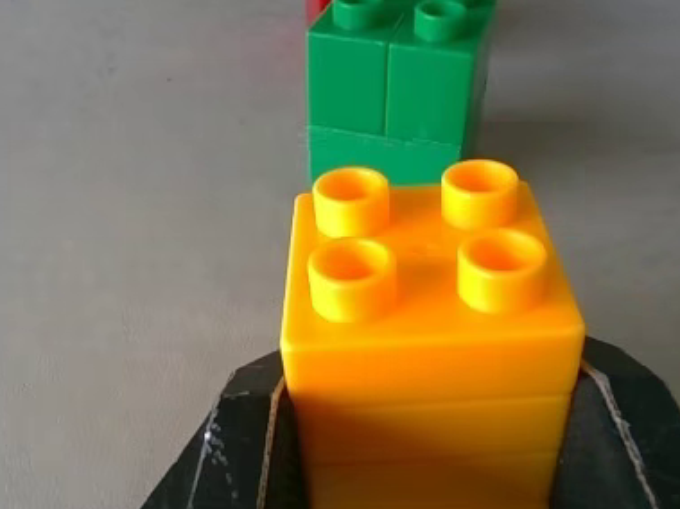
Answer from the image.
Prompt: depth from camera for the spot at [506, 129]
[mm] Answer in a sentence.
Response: The range from the camera to the spot at [506, 129] is 175 millimetres.

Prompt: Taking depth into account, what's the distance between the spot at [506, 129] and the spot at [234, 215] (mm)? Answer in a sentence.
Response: The actual distance between the spot at [506, 129] and the spot at [234, 215] is close to 71 millimetres.

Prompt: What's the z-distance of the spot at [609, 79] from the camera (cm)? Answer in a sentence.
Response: The distance from the camera to the spot at [609, 79] is 19.6 centimetres.

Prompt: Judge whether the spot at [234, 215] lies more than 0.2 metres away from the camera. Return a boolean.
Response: False

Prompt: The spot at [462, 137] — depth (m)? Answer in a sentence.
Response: In this image, the depth of the spot at [462, 137] is roughly 0.136 metres.

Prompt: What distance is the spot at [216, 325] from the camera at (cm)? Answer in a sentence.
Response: The distance from the camera to the spot at [216, 325] is 12.3 centimetres.

